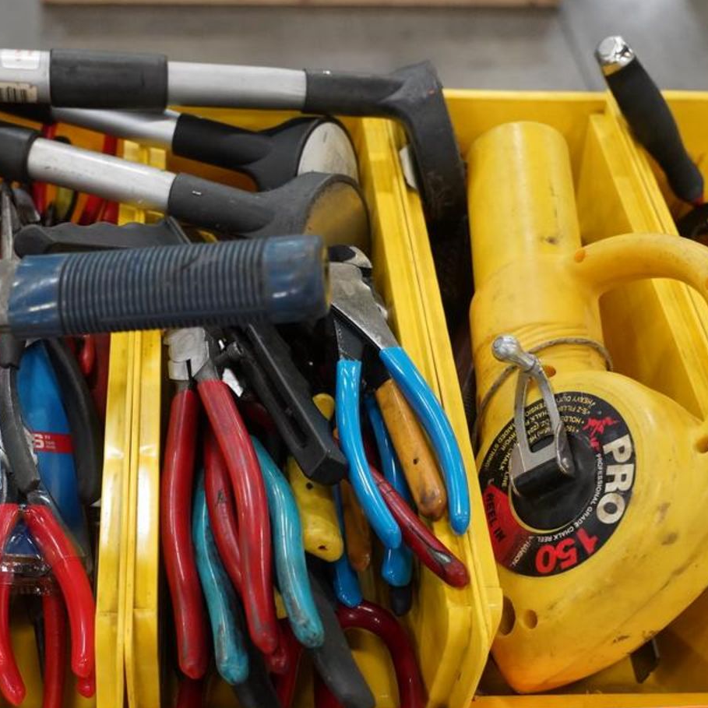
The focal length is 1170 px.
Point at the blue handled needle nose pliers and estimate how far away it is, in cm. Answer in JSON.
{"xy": [410, 382], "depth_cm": 63.0}
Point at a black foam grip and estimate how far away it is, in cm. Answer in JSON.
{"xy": [656, 128], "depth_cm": 78.6}
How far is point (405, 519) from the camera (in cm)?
60.1
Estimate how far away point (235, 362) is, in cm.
64.7
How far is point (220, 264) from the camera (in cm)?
49.8
